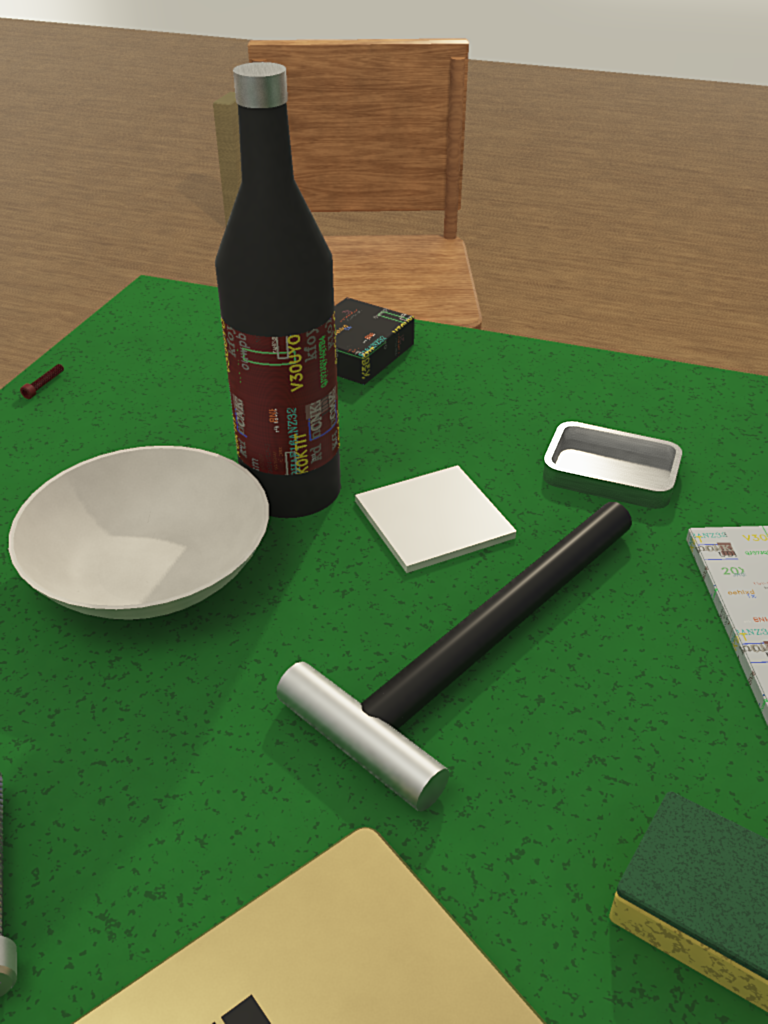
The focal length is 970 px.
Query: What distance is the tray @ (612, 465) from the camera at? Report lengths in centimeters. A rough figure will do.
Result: 76 centimetres
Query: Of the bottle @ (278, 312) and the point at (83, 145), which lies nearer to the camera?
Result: the bottle @ (278, 312)
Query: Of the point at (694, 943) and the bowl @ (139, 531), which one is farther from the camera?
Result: the bowl @ (139, 531)
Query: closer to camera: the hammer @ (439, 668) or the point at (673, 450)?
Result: the hammer @ (439, 668)
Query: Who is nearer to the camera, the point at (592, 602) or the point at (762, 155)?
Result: the point at (592, 602)
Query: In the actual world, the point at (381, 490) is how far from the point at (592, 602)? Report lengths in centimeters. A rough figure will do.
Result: 18 centimetres
